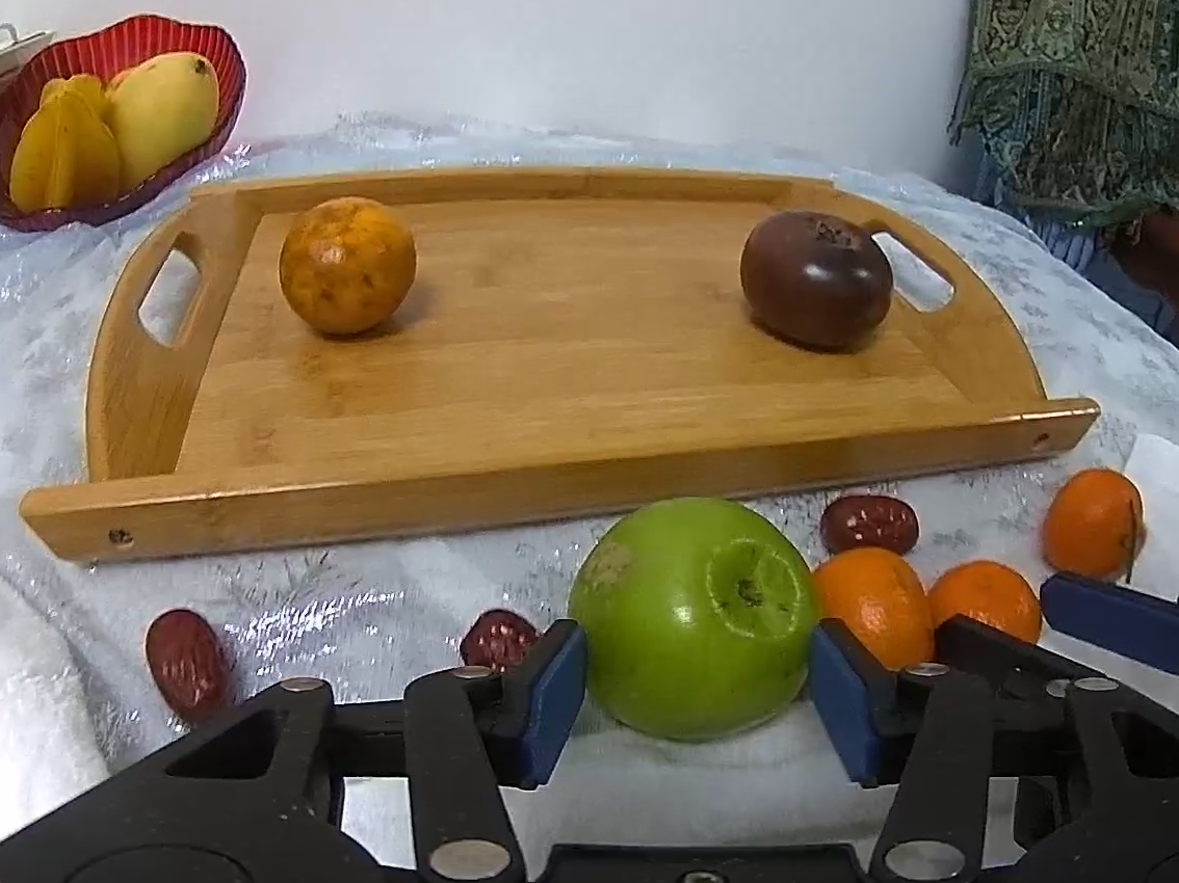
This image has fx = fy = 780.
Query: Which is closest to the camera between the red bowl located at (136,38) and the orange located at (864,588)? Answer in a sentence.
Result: Out of the red bowl located at (136,38) and the orange located at (864,588), closest to the camera is the orange.
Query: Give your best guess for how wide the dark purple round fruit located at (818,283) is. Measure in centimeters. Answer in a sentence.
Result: The real width of the dark purple round fruit located at (818,283) is roughly 6.3 cm.
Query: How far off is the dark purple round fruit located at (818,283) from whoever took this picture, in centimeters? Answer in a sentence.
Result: Measured from the camera, the dark purple round fruit located at (818,283) is 29.8 cm away.
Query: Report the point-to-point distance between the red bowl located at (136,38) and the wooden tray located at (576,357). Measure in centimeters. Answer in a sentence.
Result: The vector from the red bowl located at (136,38) to the wooden tray located at (576,357) has a length of 48.8 cm.
